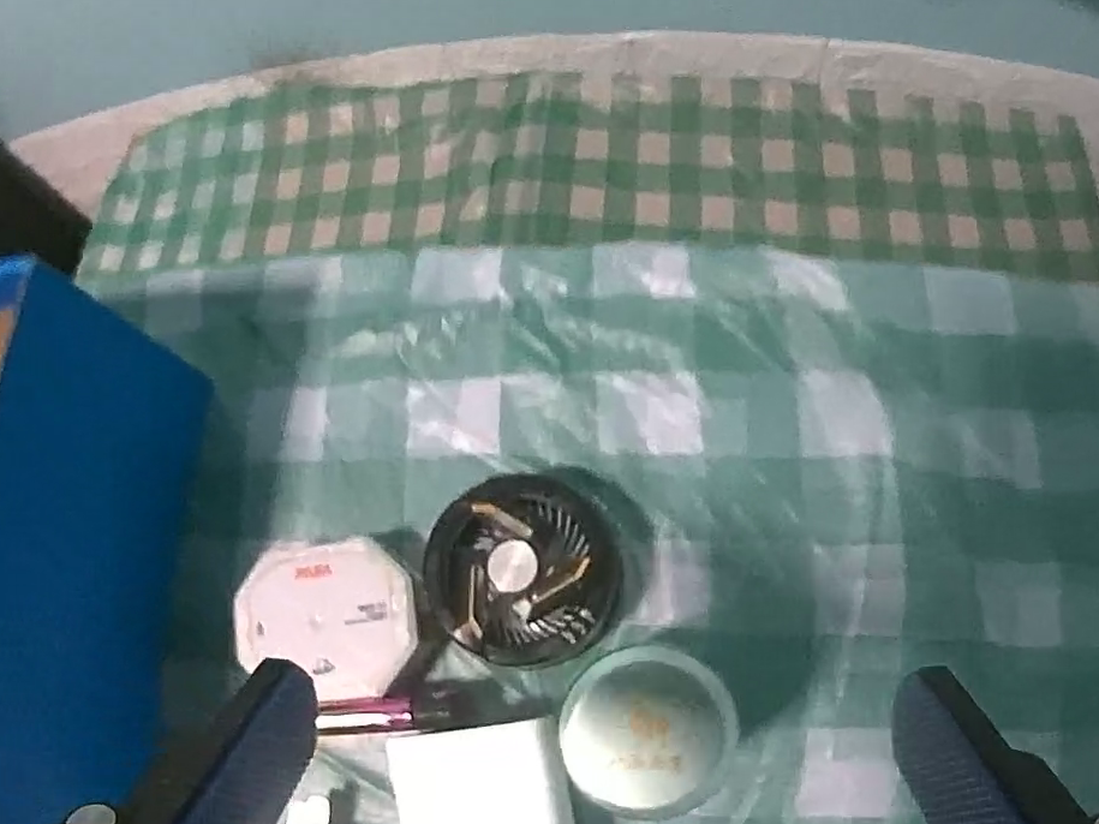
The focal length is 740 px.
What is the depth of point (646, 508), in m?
0.246
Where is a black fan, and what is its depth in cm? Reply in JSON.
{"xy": [526, 575], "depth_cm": 21.5}
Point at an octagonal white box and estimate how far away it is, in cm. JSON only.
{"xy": [326, 611], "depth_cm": 22.6}
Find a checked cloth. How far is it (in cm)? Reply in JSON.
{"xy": [1052, 473], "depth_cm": 23.1}
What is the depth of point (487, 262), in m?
0.273
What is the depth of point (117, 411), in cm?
21.7
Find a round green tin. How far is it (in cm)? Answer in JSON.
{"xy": [650, 732], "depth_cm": 16.8}
